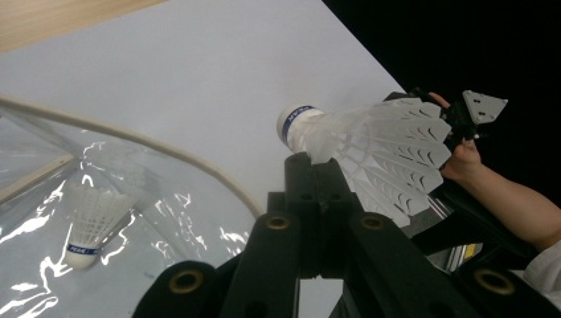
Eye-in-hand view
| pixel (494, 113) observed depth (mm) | 423 |
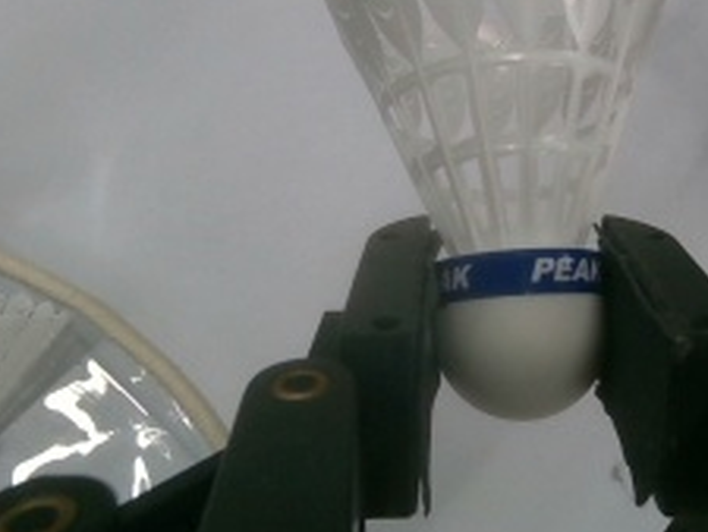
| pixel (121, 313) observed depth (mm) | 325 |
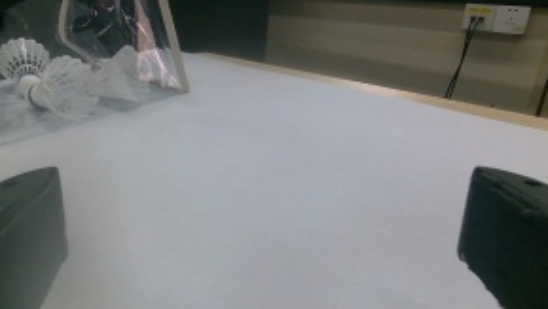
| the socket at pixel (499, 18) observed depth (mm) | 1238 |
